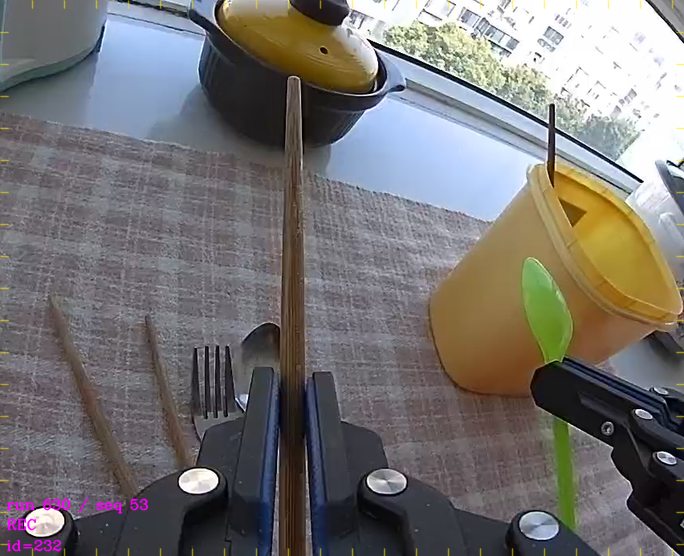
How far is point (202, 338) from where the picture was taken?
269 millimetres.
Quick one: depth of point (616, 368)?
476 millimetres.
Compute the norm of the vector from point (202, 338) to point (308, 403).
174 millimetres.
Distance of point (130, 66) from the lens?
378 millimetres.
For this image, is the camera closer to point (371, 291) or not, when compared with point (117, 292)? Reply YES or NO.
NO.
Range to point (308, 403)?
110 millimetres.
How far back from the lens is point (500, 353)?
307 millimetres.
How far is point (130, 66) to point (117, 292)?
237 millimetres.
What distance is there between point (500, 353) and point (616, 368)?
266 millimetres.
